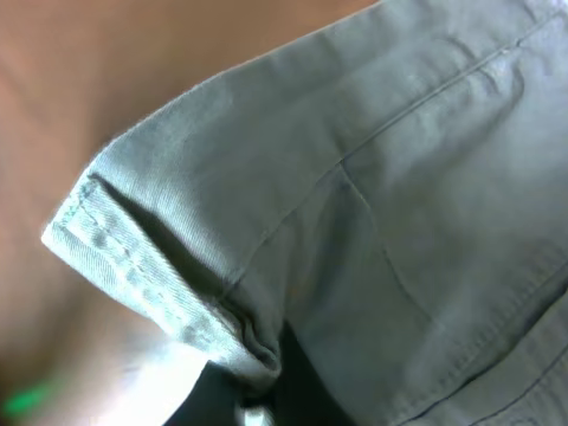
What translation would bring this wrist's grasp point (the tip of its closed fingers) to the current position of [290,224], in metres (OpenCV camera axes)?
(0.010, -0.030, 0.060)

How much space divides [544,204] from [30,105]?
0.318m

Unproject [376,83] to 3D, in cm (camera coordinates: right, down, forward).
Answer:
(4.0, -5.6, 17.0)

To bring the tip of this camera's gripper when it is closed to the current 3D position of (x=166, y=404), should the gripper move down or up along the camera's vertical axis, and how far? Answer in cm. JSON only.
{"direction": "down", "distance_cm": 8.0}

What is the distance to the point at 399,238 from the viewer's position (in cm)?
17.0

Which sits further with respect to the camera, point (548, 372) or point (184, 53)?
point (184, 53)

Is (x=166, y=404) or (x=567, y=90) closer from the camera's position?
(x=567, y=90)

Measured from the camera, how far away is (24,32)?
27.0cm

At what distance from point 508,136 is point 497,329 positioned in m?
0.076

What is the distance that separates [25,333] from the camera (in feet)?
0.882

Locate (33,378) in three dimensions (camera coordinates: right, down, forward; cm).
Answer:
(-18.3, 12.1, 26.6)

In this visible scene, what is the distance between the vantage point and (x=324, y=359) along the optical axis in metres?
0.178

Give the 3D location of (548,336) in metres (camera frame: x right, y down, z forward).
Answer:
(0.098, 0.046, 0.150)

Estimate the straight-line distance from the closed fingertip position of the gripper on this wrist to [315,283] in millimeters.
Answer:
81

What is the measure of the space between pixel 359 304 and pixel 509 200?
7.3cm

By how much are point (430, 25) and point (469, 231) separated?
0.291 feet

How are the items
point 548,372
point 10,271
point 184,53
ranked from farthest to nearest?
point 10,271 > point 184,53 > point 548,372

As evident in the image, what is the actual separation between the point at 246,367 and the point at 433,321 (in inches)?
4.37

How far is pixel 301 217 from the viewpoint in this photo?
15.9 cm

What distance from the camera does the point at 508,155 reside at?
157 millimetres

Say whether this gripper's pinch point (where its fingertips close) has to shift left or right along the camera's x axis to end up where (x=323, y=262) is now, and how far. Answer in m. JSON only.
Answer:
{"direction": "right", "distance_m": 0.024}

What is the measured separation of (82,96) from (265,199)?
181 millimetres

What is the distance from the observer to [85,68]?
0.814 ft

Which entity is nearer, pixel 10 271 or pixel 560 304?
pixel 560 304

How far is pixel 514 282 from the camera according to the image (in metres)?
0.155

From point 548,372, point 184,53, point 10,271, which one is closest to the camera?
point 548,372

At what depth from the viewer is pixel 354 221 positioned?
0.563 ft
